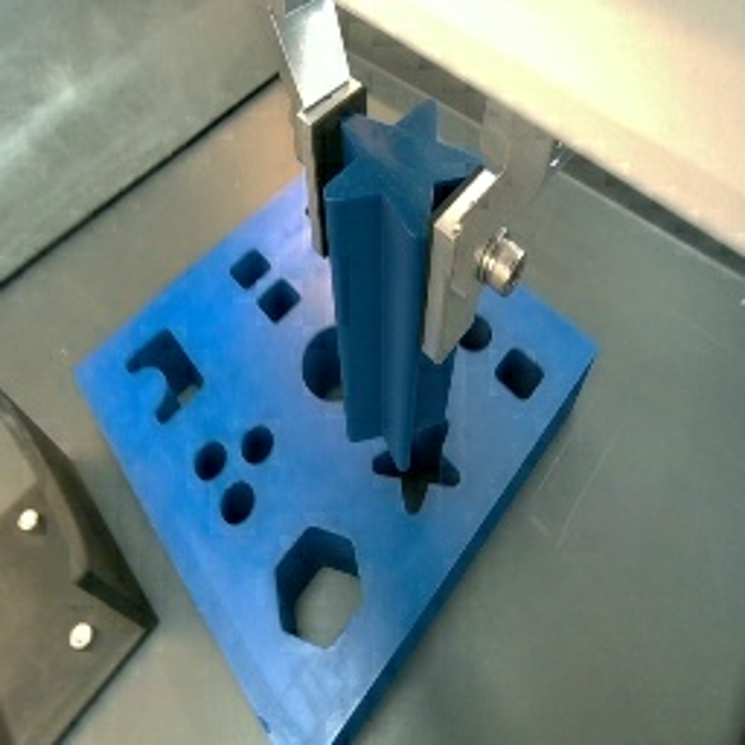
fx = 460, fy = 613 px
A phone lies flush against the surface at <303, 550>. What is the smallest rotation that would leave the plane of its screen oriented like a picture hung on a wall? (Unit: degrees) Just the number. 0
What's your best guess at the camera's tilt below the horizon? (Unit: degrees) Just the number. 55
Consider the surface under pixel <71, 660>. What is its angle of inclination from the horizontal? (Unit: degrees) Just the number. 1
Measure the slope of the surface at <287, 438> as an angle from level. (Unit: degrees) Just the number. 1
